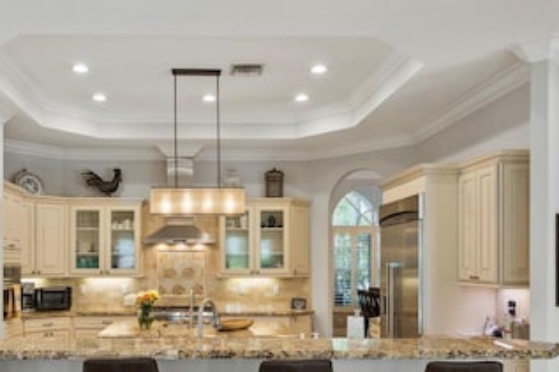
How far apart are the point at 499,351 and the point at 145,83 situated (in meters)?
3.83

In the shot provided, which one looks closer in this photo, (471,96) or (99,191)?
(471,96)

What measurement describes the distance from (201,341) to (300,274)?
14.7 ft

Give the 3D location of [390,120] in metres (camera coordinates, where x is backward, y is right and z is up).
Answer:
(-6.19, 1.05, 0.61)

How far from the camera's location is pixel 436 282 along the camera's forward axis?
4.85m

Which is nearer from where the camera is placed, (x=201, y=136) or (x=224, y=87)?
(x=224, y=87)

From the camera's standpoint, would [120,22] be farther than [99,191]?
No

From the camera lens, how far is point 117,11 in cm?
335

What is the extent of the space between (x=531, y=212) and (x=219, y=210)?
8.33ft

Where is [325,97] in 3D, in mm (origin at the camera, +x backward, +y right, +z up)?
(-6107, 418, 834)

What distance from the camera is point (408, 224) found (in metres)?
5.13

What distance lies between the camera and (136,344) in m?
2.66

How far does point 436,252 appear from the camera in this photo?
4864 mm

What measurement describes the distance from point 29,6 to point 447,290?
3.58 metres

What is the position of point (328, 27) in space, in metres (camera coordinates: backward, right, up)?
(-3.75, 0.27, 0.92)

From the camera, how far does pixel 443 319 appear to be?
484 centimetres

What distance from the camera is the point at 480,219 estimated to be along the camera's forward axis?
4.60 meters

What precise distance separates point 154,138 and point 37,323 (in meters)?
2.38

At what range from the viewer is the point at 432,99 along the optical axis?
5.45 m

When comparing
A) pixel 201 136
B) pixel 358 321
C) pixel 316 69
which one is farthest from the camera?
pixel 201 136

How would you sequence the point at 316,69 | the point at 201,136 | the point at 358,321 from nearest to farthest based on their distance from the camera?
1. the point at 358,321
2. the point at 316,69
3. the point at 201,136

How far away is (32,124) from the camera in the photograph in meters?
5.79

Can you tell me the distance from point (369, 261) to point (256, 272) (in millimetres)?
2719
